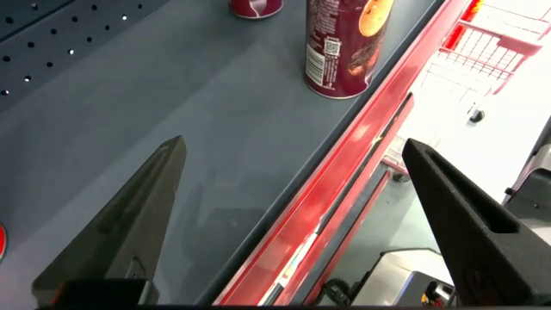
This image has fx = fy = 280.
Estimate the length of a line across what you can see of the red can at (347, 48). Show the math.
Actual size ≈ 5.9 cm
Opposite edges: (306, 47), (380, 49)
Size in pixels = √((380 − 306)² + (49 − 47)²) = 74 px
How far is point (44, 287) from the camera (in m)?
0.062
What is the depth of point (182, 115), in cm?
26.0
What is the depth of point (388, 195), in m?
1.205
